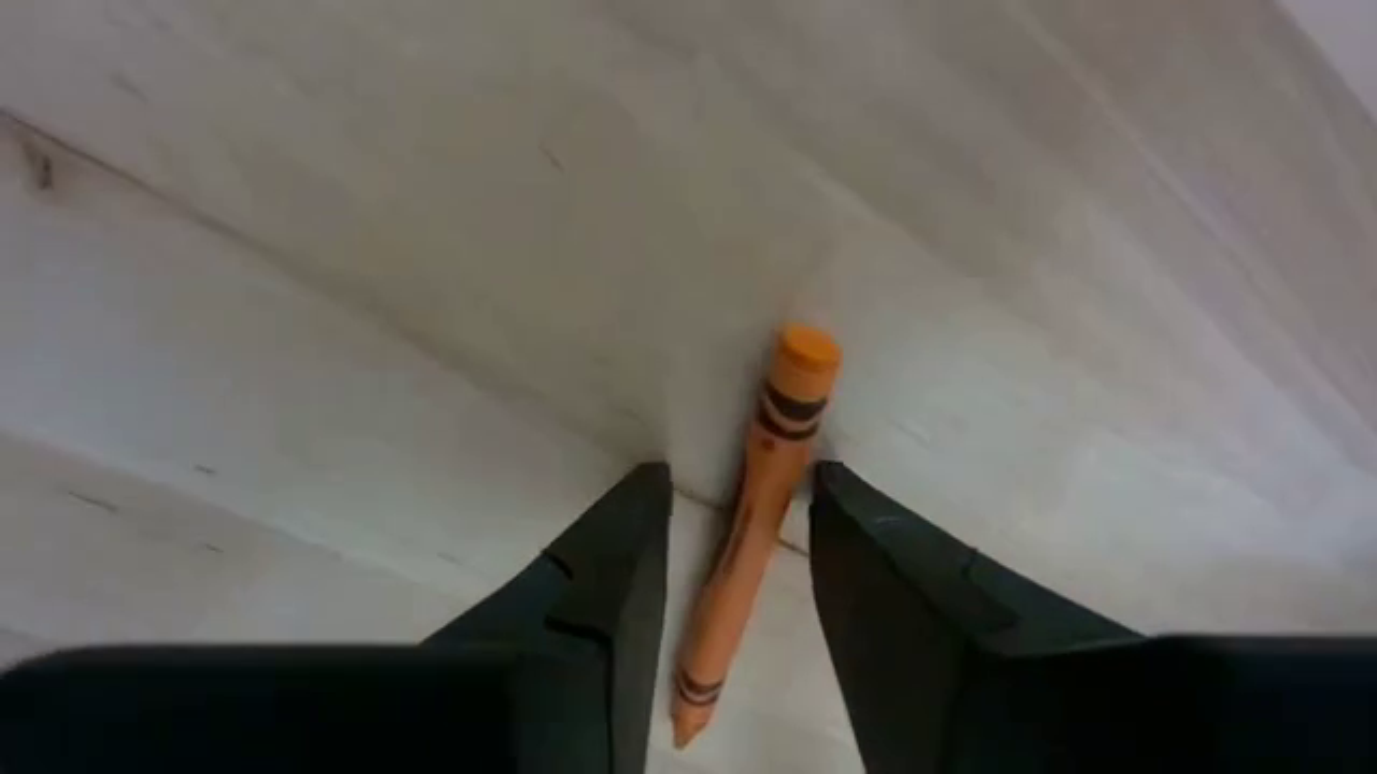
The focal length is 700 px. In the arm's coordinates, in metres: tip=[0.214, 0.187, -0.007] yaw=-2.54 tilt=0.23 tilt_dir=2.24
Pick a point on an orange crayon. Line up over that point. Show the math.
Orange crayon: at (805, 364)
Where the gripper would land: (749, 502)
Error right in the picture ~ 0.006 m
Error up in the picture ~ 0.026 m
Picture right, in the arm's axes = (cos(yaw), sin(yaw)) = (cos(-2.54), sin(-2.54)) = (-0.824, -0.566)
Picture up, in the arm's axes = (-sin(yaw), cos(yaw)) = (0.566, -0.824)
Move = error right * picture right + error up * picture up = 0.006 * (-0.824, -0.566) + 0.026 * (0.566, -0.824) = (0.010, -0.025) m
Goal = tip + move = (0.214, 0.187) + (0.010, -0.025) = (0.224, 0.162) m
Length of the move = sqrt(0.010**2 + (-0.025)**2) = 0.027 m
Lined up before the move (within 0.02 m)? 0.027 >= 0.02, so no
